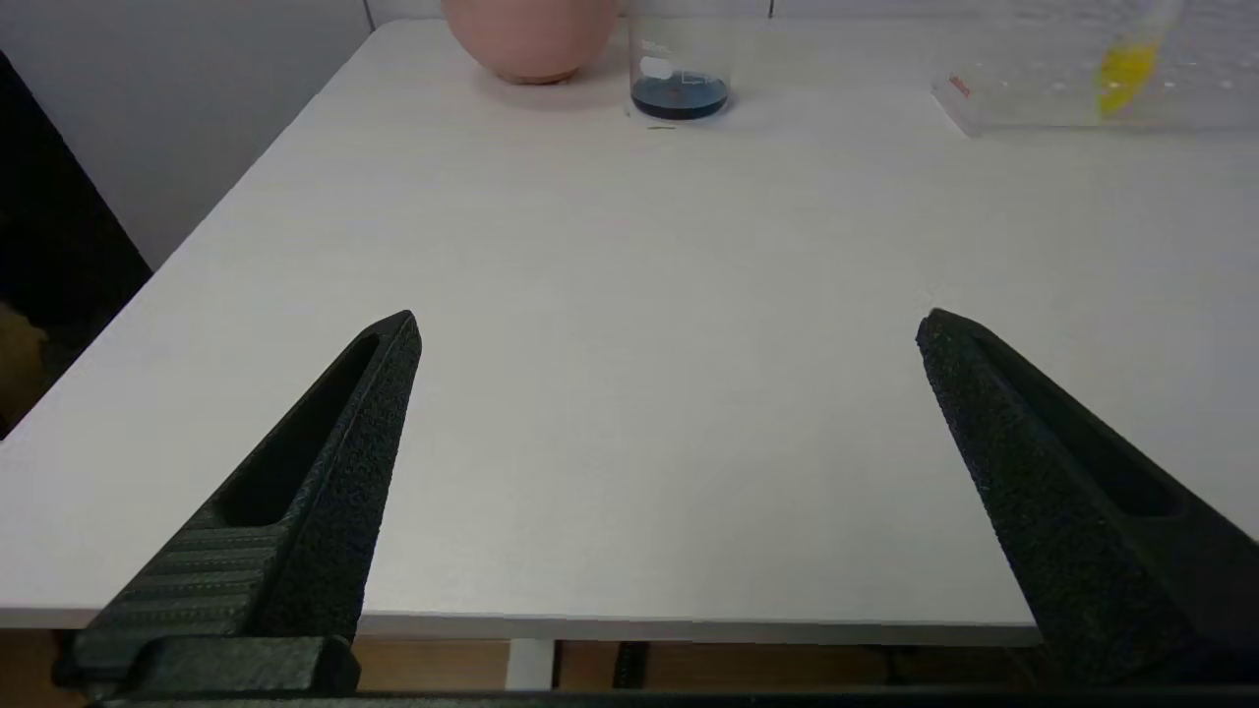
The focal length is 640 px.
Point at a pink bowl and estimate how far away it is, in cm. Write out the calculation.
Pixel: (531, 37)
Opposite edges: (459, 41), (606, 41)
Apparent size = 606 - 459 = 147 px
Physical size ≈ 11.1 cm
Depth = focal length × physical size / apparent size = 640 × 11.1 / 147 = 48.3 cm
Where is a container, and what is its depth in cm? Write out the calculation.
Pixel: (684, 32)
Opposite edges: (630, 60), (732, 60)
Apparent size = 732 - 630 = 102 px
Physical size ≈ 7.1 cm
Depth = focal length × physical size / apparent size = 640 × 7.1 / 102 = 44.5 cm
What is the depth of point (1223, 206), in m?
0.363
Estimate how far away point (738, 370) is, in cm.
28.4
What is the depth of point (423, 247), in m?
0.354
